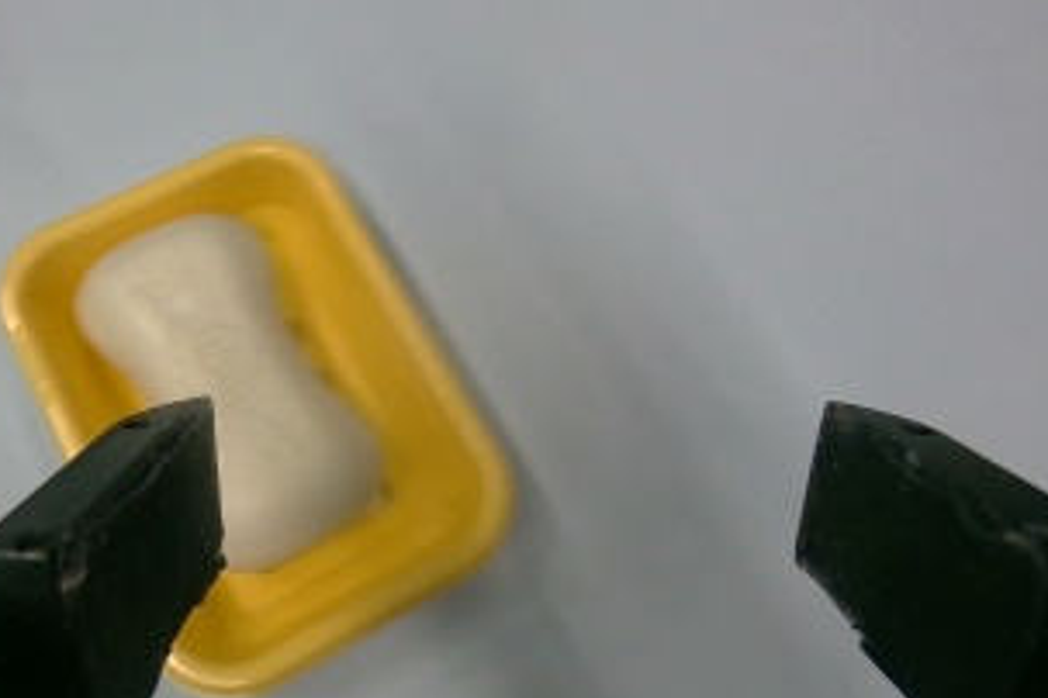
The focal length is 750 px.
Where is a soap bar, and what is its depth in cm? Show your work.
Location: (185, 326)
Endpoints: (140, 237), (325, 534)
Apparent span = sqrt((325 - 140)^2 + (534 - 237)^2) = 350 px
True span ≈ 8.8 cm
Distance from the camera = focal length * true span / apparent span = 750 * 8.8 / 350 = 18.9 cm
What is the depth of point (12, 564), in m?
0.061
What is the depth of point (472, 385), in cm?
22.8
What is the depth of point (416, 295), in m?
0.235
